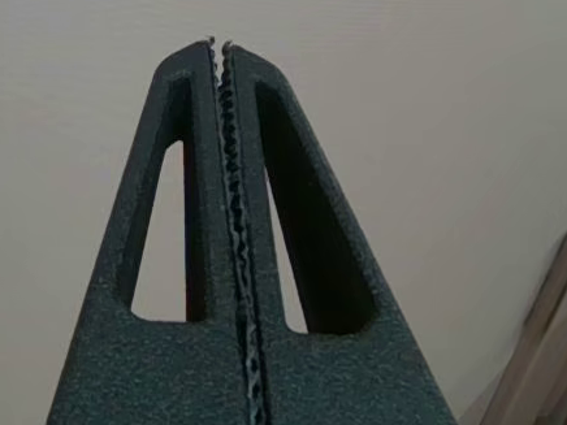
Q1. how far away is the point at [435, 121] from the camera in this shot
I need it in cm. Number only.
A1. 63.2

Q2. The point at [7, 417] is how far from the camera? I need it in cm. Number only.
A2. 77.8

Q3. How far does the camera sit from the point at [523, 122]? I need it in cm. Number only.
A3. 65.3

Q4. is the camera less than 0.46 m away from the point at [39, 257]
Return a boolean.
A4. False

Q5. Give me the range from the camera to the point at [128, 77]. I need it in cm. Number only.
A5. 54.1

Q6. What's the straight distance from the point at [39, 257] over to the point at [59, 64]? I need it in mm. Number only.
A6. 182

